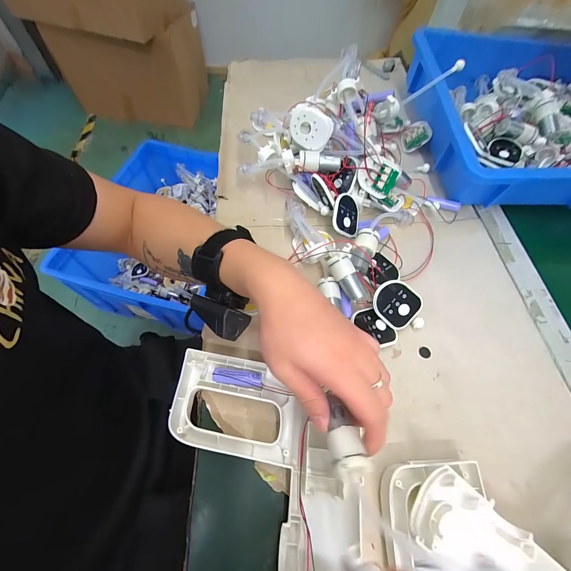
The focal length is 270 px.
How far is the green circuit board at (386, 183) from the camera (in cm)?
38.1
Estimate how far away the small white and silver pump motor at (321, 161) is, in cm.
38.4
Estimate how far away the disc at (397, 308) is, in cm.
32.2
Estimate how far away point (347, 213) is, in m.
0.372
